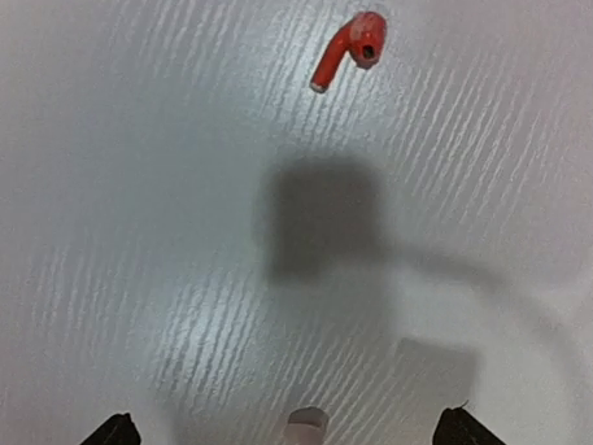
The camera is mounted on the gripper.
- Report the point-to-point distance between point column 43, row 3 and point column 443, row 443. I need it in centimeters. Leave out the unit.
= 20.6
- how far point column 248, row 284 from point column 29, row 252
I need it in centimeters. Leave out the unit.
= 9.7
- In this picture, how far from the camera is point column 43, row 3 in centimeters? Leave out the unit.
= 14.6
